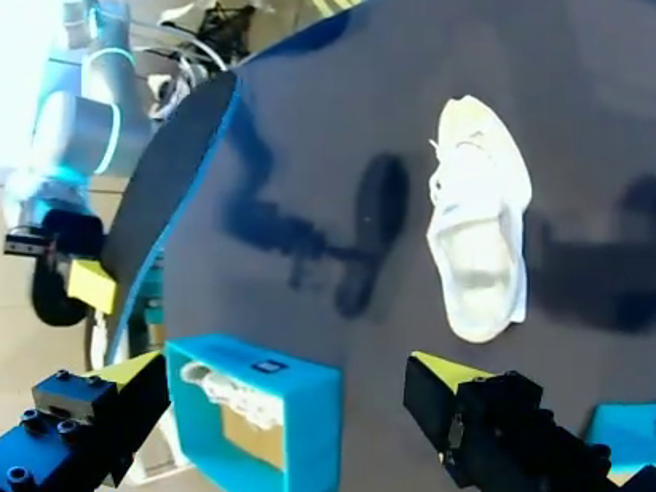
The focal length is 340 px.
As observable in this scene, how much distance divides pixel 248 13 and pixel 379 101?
6.516 feet

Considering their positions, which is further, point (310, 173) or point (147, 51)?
point (147, 51)

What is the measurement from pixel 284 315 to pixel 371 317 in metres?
0.186

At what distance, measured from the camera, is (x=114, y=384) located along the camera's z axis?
2.67 inches

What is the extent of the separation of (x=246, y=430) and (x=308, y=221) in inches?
20.31

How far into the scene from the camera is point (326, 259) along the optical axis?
563mm

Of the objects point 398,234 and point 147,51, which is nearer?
point 398,234

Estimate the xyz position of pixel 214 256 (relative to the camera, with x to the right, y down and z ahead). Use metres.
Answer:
(-0.266, 0.026, 0.766)

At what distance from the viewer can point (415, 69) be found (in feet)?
1.476

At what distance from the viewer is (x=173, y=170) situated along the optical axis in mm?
190

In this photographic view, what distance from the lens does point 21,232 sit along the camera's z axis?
0.185 meters

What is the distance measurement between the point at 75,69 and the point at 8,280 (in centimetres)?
142.9

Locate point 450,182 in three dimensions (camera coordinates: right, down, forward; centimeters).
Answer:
(12.8, -6.3, 32.9)

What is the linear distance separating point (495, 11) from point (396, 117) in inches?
9.29

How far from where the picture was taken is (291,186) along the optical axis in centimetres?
61.1

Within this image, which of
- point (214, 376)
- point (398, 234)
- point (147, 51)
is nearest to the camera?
point (398, 234)

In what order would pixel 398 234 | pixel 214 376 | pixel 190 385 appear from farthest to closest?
pixel 190 385 → pixel 214 376 → pixel 398 234

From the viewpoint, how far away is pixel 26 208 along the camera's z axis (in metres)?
0.231

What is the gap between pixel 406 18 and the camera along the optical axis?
448 mm

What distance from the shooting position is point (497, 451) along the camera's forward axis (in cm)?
5.5

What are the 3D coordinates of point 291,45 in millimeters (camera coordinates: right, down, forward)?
(-66, -410, 604)

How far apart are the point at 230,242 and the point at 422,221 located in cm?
43.7

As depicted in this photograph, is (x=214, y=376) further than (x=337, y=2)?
No
